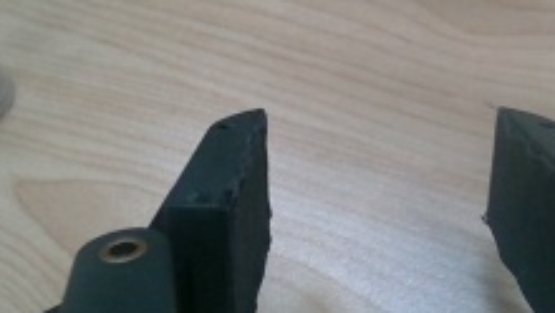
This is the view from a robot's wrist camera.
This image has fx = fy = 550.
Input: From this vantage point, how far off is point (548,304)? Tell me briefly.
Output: It's 3.0in away.
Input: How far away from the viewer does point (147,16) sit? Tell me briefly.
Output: That's 7.9in.
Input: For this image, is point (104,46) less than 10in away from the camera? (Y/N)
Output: Y
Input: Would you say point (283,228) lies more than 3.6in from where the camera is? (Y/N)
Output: Y
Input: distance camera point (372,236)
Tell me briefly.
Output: I'd say 5.1in.
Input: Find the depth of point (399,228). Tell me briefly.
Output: 5.0in or so.
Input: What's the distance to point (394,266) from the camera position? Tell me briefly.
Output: That's 4.8in.
